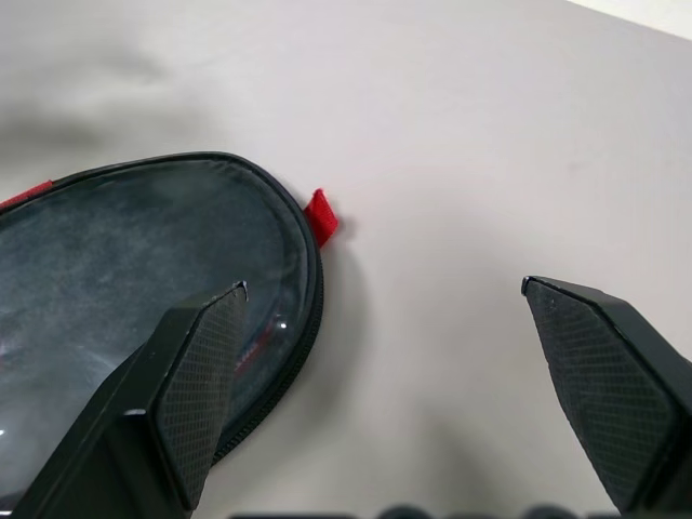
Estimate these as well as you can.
Of the surface at column 280, row 450 and the surface at column 112, row 304, nearest the camera position is the surface at column 280, row 450.
Looking through the camera, the surface at column 473, row 476 is about 0.128 m away.
The distance separating the surface at column 280, row 450 and the surface at column 112, row 304 is roughly 0.096 m.
